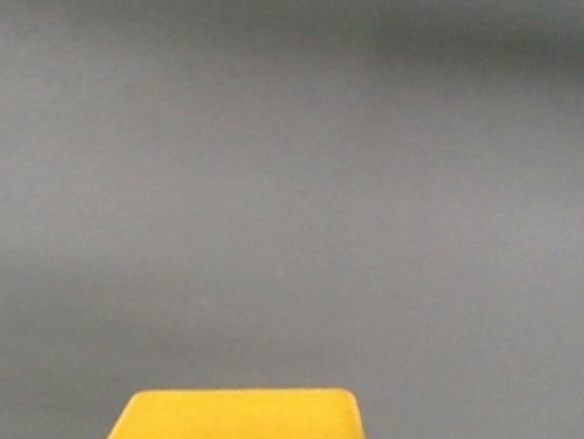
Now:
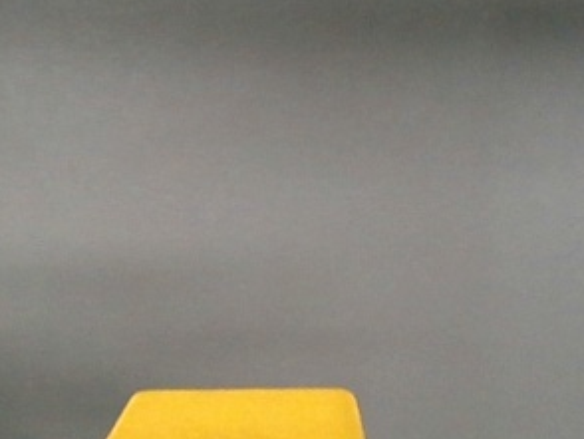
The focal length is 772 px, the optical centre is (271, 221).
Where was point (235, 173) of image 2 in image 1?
[112, 155]
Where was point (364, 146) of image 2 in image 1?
[237, 142]
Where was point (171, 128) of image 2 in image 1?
[55, 104]
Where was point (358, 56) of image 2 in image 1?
[240, 56]
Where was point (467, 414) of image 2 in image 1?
hidden
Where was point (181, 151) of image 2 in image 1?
[62, 128]
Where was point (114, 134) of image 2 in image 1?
out of view
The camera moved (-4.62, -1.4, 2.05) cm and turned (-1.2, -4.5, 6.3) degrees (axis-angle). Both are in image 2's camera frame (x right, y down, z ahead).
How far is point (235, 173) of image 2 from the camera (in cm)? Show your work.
Same point in image 1: (112, 155)
Lens distortion: small
Without the rotation = (112, 155) rotated by (1.2, 4.5, -6.3) degrees = (167, 154)
Parallax in x = 167 - 235 = -68 px
Pixels from centre = 167 - 271 = -104 px
Depth = (focal length · move right - pixels from centre · move ahead) / parallax = (772 · (-4.62) - (-104) · 2.05) / (-68) = (-3566.64 - (-213.2)) / (-68) = -3353.44 / (-68) = 49.3 cm
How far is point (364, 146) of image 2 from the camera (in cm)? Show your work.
Same point in image 1: (237, 142)
Lens distortion: small
Without the rotation = (237, 142) rotated by (1.2, 4.5, -6.3) degrees = (288, 127)
Parallax in x = 288 - 364 = -76 px
Pixels from centre = 288 - 271 = 17 px
Depth = (focal length · move right - pixels from centre · move ahead) / parallax = (772 · (-4.62) - 17 · 2.05) / (-76) = (-3566.64 - 34.85) / (-76) = -3601.49 / (-76) = 47.4 cm
